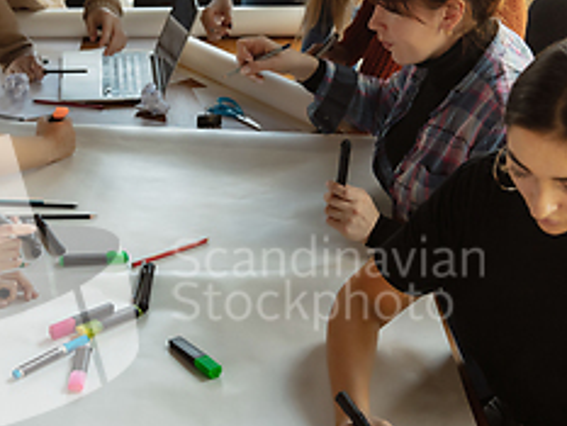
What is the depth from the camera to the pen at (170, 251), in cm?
136.5
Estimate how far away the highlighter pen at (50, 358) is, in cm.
115.3
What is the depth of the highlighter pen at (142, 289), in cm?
127.7
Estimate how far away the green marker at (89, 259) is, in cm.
134.7
